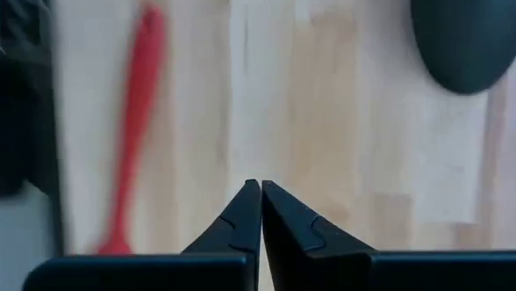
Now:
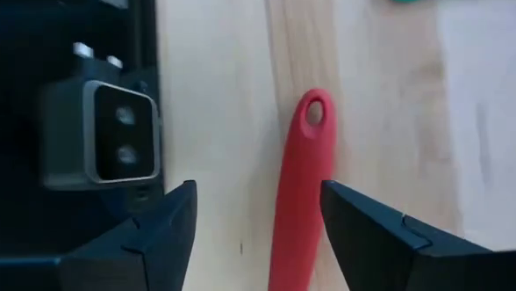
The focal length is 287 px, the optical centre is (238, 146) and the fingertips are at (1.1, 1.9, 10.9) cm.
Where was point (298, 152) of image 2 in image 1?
[143, 45]
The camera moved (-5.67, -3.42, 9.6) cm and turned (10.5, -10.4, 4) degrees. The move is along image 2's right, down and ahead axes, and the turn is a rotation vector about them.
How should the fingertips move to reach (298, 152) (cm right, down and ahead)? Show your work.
In image 1: (143, 45)
Lens distortion: small
With the camera's turn undone = (143, 45) rotated by (-10.5, 10.4, -4) degrees = (197, 109)
Disparity in x = 197 - 298 = -101 px
Pixels from centre = 197 - 238 = -41 px
Depth = (focal length * move right - pixels from centre * move ahead) / disparity = (287 * (-5.67) - (-41) * 9.6) / (-101) = (-1627.29 - (-393.6)) / (-101) = -1233.69 / (-101) = 12.2 cm
Right of the camera = (x - centre x) * depth / focal length = (298 - 238) * 12.2 / 287 = 2.6 cm
Down from the camera = (y - centre y) * depth / focal length = (152 - 146) * 12.2 / 287 = 0.3 cm
From the fingertips = (right, down, depth) - fingertips = (2.6, 0.3, 12.2) - (1.1, 1.9, 10.9) = (1.5, -1.6, 1.3) cm
If I closed now, would that point be between the fingertips? no
